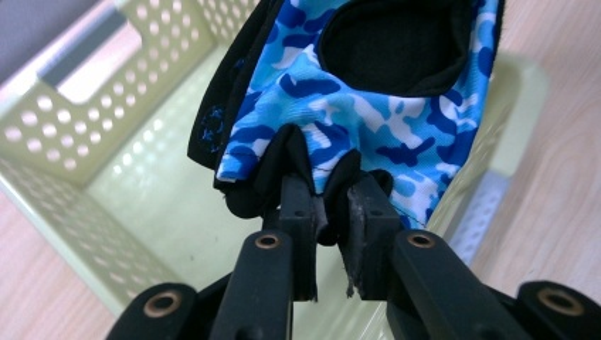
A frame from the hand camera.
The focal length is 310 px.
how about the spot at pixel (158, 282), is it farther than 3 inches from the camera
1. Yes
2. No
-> 1
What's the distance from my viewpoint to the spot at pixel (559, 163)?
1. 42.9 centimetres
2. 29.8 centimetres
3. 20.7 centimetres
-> 3
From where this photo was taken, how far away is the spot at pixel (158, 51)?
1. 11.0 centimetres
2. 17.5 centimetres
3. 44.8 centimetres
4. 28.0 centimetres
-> 4
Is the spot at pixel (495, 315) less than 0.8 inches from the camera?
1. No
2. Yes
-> 1
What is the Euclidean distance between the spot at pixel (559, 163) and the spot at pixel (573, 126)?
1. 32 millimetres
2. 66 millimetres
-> 1
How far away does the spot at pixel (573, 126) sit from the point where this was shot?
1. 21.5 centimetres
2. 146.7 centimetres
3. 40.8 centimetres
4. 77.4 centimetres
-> 1
